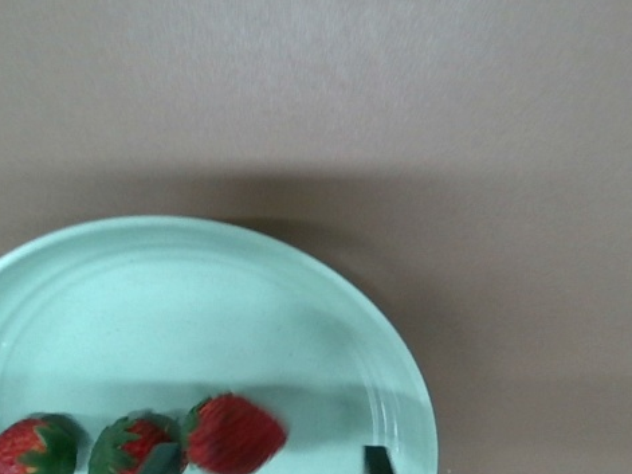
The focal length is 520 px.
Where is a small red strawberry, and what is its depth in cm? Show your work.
Location: (232, 435)
Edges: (199, 405), (260, 467)
Size in the image = sqrt((260 - 199)^2 + (467 - 405)^2) = 87 px
Actual size ≈ 3.2 cm
Distance = focal length * actual size / size in the image = 520 * 3.2 / 87 = 19.1 cm
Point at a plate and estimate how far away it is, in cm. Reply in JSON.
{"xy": [109, 318], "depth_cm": 20.0}
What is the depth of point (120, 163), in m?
0.188
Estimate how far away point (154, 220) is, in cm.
16.8
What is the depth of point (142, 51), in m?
0.177
